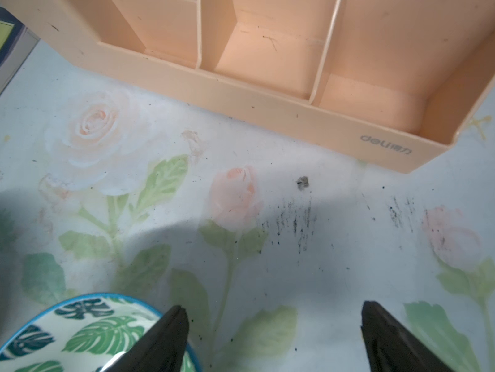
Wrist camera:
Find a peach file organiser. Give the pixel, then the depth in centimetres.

[290, 106], 13.6 cm

